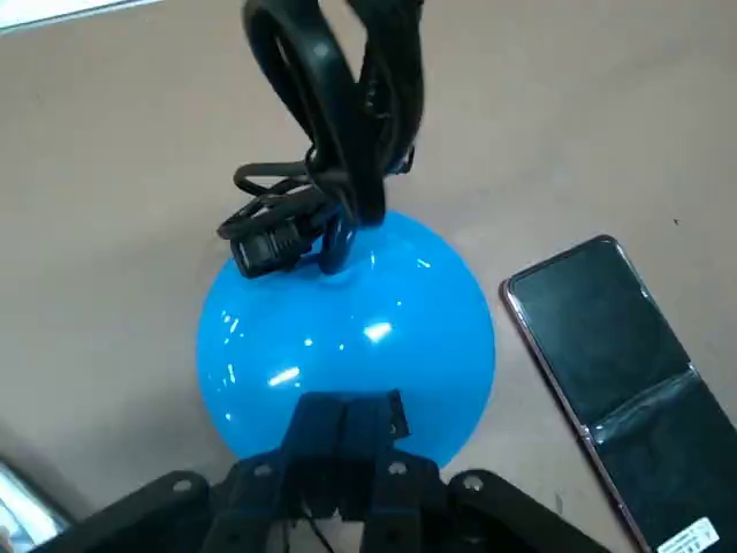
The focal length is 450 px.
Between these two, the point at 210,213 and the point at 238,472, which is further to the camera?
the point at 210,213

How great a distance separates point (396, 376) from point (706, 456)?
0.516 feet

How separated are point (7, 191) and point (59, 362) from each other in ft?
0.294

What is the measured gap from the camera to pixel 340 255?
0.179m

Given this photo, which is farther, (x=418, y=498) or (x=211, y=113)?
(x=211, y=113)

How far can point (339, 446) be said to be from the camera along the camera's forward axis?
0.107m

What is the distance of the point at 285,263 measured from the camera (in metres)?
0.171

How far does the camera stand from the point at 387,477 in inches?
3.49

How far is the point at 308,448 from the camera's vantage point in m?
0.105

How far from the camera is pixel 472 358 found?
213 mm

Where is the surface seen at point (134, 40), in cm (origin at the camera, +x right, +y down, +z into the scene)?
(-13.2, -13.4, 24.6)

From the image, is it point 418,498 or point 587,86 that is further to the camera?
point 587,86

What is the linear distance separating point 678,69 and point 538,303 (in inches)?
7.94

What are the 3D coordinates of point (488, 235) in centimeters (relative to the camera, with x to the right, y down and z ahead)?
(6.3, -2.5, 24.1)

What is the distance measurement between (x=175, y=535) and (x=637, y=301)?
0.774 feet

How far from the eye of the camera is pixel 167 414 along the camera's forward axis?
0.644 feet

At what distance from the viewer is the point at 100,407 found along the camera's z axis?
19.4 cm
